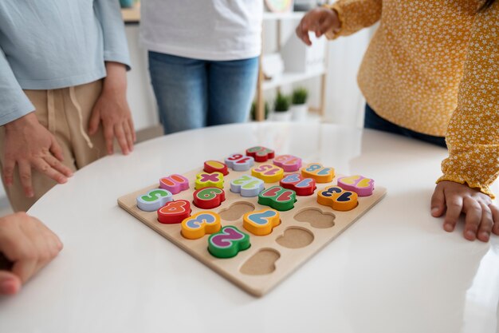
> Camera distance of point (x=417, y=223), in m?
It's about 0.626 m away.
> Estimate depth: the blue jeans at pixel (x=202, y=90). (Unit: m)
Around 1.012 m.
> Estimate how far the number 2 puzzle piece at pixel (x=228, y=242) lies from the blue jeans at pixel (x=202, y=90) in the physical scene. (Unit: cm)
roughly 53.4 cm
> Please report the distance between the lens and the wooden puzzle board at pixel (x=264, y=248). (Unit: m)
The wooden puzzle board at pixel (x=264, y=248) sits about 0.563 m away.
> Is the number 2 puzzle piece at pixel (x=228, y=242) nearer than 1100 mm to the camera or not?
yes
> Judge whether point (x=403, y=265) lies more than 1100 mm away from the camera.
no
